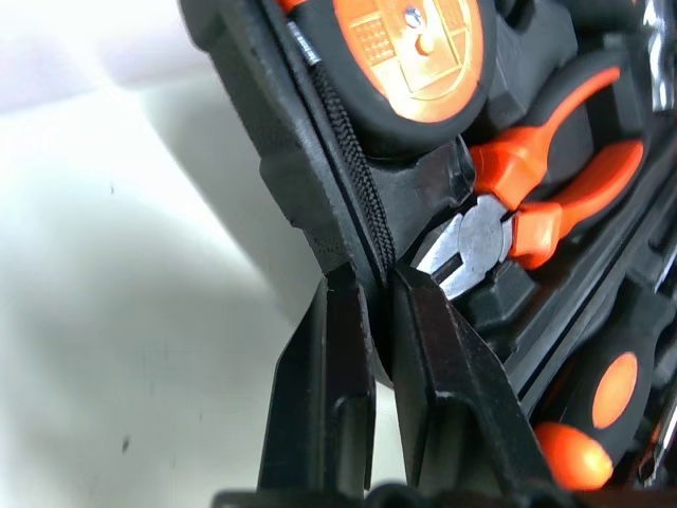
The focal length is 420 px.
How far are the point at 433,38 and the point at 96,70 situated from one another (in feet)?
0.413

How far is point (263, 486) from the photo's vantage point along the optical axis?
5.5 centimetres

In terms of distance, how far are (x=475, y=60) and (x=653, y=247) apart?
118 millimetres

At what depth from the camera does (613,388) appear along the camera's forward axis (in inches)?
5.51

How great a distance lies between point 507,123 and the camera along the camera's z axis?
129mm

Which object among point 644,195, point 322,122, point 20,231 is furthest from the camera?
point 644,195

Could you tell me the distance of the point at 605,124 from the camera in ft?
0.525

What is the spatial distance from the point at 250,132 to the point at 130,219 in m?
0.064

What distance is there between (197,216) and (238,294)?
29 mm

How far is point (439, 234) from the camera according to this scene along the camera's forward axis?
0.110 meters

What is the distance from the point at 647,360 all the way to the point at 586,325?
28 millimetres

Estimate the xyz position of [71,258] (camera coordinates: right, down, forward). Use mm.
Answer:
(-75, 0, 116)

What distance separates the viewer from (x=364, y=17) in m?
0.087

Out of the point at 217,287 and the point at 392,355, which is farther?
the point at 217,287

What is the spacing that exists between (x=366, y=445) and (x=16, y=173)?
12.8 cm

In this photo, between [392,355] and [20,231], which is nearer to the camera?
[392,355]

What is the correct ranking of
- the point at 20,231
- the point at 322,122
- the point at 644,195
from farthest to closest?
the point at 644,195
the point at 20,231
the point at 322,122

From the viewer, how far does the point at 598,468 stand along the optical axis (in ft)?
0.412

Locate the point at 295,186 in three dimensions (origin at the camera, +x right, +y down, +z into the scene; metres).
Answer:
(-0.009, -0.014, 0.085)

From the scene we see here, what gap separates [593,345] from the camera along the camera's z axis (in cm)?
14.7

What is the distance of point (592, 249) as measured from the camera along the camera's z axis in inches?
5.87

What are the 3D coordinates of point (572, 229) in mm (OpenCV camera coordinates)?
(84, -10, 148)
